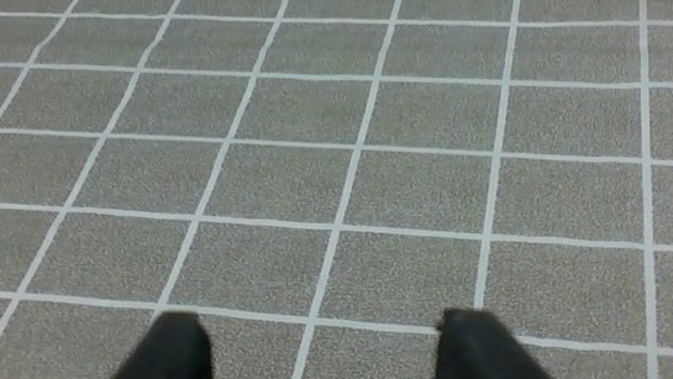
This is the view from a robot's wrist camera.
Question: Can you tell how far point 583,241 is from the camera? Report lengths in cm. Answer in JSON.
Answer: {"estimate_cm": 32.6}

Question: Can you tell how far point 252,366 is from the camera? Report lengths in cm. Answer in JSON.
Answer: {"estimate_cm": 30.2}

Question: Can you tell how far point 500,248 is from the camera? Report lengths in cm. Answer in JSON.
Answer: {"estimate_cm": 32.6}

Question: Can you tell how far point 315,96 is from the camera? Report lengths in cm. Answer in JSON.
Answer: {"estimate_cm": 38.6}

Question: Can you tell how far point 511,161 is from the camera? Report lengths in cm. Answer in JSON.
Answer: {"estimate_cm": 35.3}

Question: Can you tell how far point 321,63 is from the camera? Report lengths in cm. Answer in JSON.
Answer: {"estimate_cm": 40.0}

